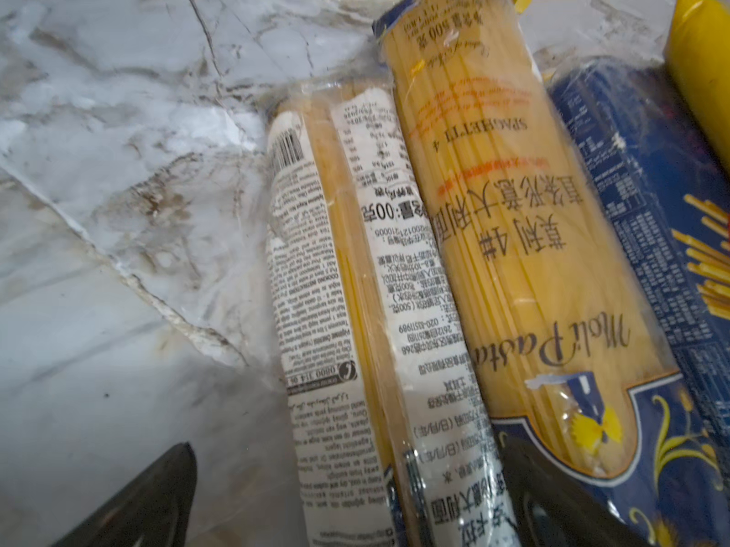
What's the distance to the smooth marble-look table at (x=62, y=189) from the camera position?
=> 5.7 inches
Quick one: point (x=614, y=155) or point (x=515, y=305), which is farther out from the camera?
=> point (x=614, y=155)
Which sits closer to the camera, the white printed label at (x=299, y=284) or point (x=13, y=93), in this frame?
=> the white printed label at (x=299, y=284)
What's the depth of the pack at (x=347, y=308) in this frame?
=> 4.7 inches
How far does the camera sit from point (x=62, y=164)?
=> 5.9 inches
